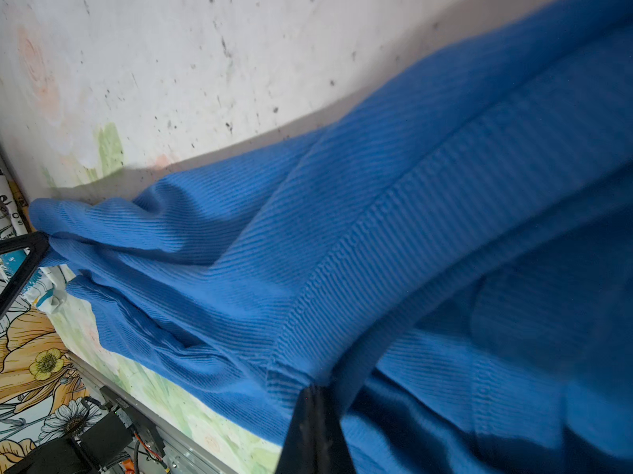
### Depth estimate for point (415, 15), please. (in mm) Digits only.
71

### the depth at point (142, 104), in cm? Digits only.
14.3

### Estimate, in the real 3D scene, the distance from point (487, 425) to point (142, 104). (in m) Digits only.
0.207

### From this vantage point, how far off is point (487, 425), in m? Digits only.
0.093

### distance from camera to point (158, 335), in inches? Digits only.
7.9

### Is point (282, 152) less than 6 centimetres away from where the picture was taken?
No.

